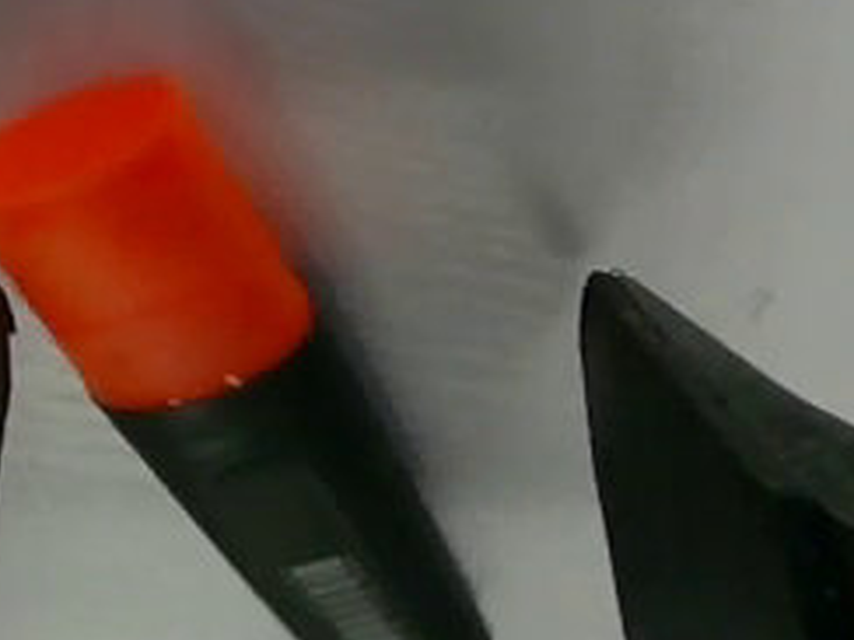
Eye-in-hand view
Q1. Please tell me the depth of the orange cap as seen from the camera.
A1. It's 13.7 centimetres away.

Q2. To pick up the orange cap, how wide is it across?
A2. It's about 2.6 centimetres across.

